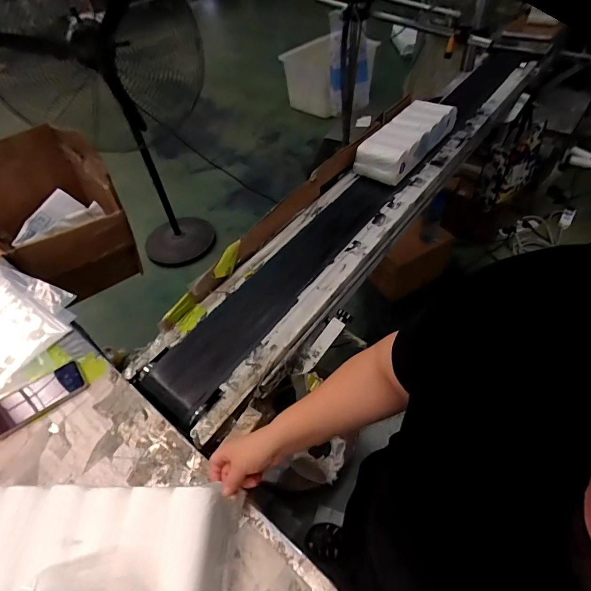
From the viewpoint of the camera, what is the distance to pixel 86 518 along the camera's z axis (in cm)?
49.3

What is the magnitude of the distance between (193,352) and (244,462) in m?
0.31

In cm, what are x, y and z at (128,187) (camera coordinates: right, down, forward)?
(-87.1, -56.4, 193.3)

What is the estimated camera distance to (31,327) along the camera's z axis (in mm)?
792

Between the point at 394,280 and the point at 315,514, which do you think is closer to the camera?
the point at 315,514

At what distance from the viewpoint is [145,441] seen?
65.2 cm

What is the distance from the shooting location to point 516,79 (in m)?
1.62

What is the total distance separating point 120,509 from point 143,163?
1638mm

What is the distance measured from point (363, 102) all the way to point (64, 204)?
1.51 m

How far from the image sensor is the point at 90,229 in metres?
1.13

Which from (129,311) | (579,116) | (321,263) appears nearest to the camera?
(321,263)

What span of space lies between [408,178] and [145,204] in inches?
60.21

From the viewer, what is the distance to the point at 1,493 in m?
0.52

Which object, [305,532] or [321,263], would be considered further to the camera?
[305,532]

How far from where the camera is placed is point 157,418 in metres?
0.68

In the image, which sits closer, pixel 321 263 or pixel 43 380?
pixel 43 380

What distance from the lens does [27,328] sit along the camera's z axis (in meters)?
0.79

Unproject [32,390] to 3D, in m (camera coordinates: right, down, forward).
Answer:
(-0.512, 0.184, 0.719)

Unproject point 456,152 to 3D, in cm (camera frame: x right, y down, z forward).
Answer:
(51.7, -45.7, 118.4)

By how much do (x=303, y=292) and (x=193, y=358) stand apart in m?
0.28

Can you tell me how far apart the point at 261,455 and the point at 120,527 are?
203 mm

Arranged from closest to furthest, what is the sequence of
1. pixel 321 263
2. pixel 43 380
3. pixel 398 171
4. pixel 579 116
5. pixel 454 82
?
pixel 43 380, pixel 321 263, pixel 398 171, pixel 454 82, pixel 579 116

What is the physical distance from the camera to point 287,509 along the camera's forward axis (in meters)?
1.21
